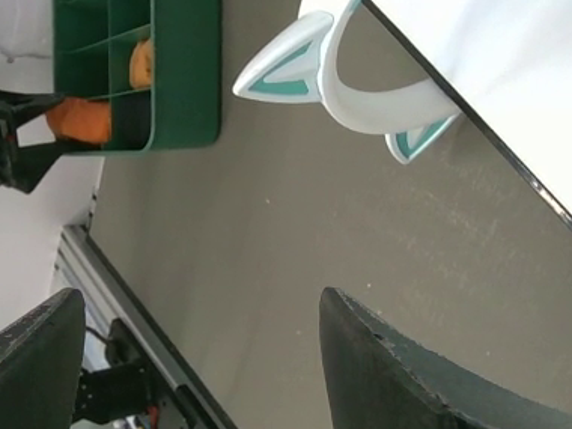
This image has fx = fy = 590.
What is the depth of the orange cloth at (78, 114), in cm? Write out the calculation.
Physical size ≈ 4.5 cm
Edge pixels: (76, 138), (81, 98)
Apparent size = √((81 - 76)² + (138 - 98)²) = 40 px
Depth = focal length · physical size / apparent size = 590 · 4.5 / 40 = 66.4 cm
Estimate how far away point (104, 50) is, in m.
0.71
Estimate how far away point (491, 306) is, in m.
0.37
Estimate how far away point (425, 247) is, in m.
0.41
